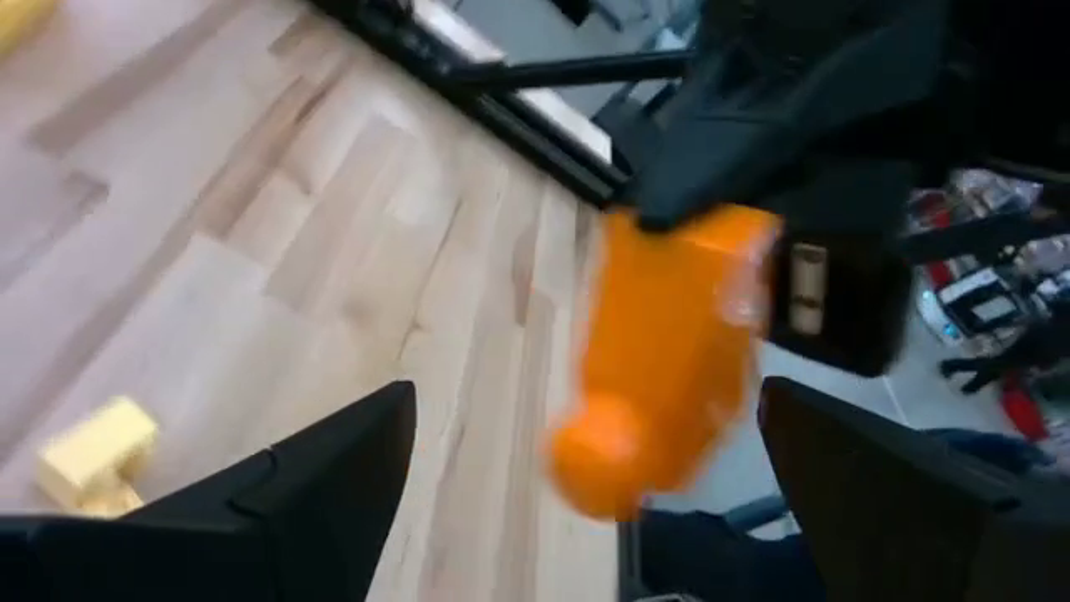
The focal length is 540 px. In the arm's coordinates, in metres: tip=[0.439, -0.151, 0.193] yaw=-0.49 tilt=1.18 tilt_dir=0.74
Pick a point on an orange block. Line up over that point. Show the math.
Orange block: at (661, 377)
Spot straight below the gripper: (267, 593)
Gap right in the image ≈ 0.015 m
Gap up in the image ≈ 0.008 m
Image right, in the arm's axes = (cos(yaw), sin(yaw)) = (cos(-0.49), sin(-0.49)) = (0.882, -0.471)
Image up, in the arm's axes = (-sin(yaw), cos(yaw)) = (0.471, 0.882)
Move = gap right × image right + gap up × image up = 0.015 × (0.882, -0.471) + 0.008 × (0.471, 0.882) = (0.017, 0.000) m
New position = tip + move = (0.439, -0.151) + (0.017, 0.000) = (0.456, -0.151) m
Distance to move = √(0.017² + 0.000²) = 0.017 m
Already lined up (within 0.02 m)? 0.017 < 0.02, so yes
